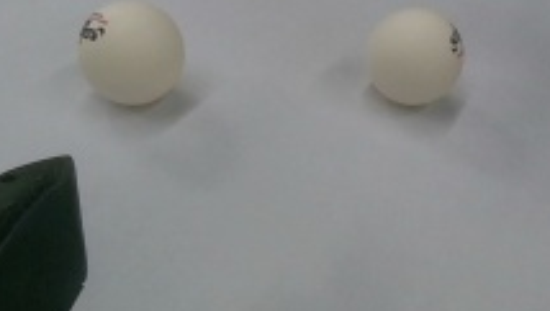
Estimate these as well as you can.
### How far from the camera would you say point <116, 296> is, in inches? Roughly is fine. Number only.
6

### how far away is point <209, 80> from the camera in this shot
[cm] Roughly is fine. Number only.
24

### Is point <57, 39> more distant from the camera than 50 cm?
Nope

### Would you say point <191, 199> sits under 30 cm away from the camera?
Yep

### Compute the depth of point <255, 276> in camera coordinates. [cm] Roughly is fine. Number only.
17

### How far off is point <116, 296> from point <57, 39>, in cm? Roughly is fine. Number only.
14

